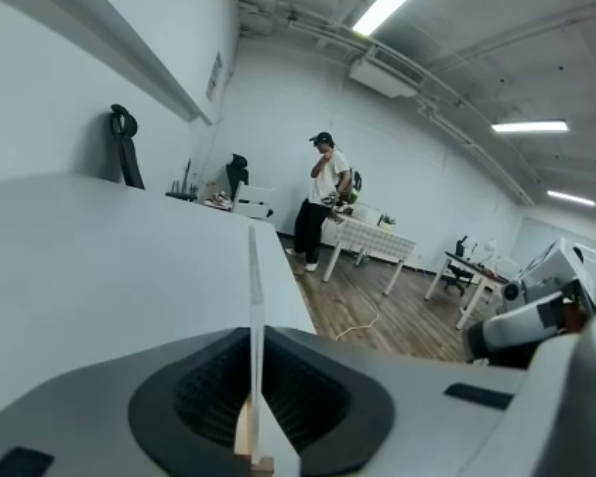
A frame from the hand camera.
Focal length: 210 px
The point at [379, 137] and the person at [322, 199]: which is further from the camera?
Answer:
the point at [379, 137]
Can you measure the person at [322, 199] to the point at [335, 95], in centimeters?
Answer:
180.7 cm
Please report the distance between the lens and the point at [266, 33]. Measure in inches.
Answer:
88.4 in
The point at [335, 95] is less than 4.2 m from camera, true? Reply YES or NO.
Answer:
YES
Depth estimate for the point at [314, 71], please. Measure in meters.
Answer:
2.732 m
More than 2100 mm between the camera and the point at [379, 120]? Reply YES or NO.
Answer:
YES
